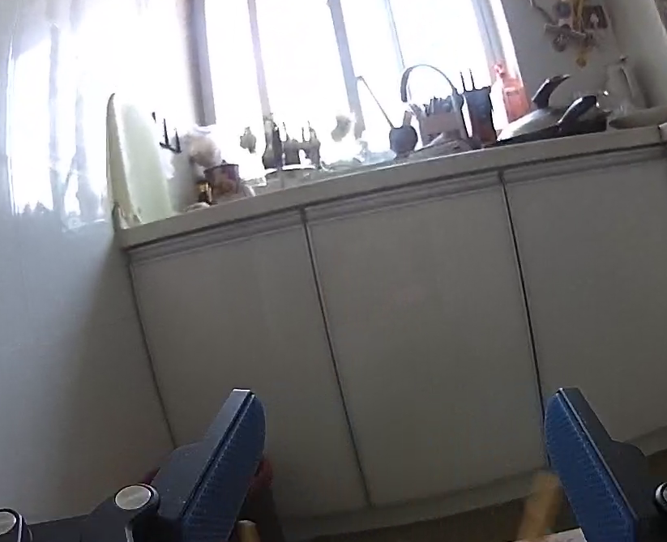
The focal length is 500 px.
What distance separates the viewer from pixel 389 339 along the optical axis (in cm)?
95.5

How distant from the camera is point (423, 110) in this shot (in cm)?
147.2

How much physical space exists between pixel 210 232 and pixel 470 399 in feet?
2.018

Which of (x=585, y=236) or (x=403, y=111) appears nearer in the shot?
(x=585, y=236)

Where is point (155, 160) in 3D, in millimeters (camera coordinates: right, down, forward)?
(-460, -278, 1198)

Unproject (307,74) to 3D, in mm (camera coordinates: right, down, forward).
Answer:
(-102, -664, 1611)

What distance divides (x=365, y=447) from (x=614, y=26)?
4.996ft

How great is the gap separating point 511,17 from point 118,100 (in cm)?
121.2

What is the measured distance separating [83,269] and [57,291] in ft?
0.327

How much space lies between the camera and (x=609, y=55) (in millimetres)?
1362

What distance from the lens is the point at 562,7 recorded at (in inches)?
52.70

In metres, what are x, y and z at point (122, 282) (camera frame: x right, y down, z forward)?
(-0.437, 0.023, 0.969)

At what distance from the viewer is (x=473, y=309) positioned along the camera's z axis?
939 millimetres

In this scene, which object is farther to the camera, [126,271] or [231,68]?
[231,68]

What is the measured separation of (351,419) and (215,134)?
1016 millimetres

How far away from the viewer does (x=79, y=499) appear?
25.44 inches

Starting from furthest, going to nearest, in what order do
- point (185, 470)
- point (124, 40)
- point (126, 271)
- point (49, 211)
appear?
point (124, 40)
point (126, 271)
point (49, 211)
point (185, 470)

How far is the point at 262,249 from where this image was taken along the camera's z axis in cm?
96.8

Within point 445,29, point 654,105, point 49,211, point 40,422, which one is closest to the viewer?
point 40,422

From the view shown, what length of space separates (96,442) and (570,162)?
1.029 metres

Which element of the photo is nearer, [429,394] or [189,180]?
[429,394]

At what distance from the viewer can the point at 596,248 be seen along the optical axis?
0.911 meters

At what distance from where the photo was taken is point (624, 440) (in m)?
0.935
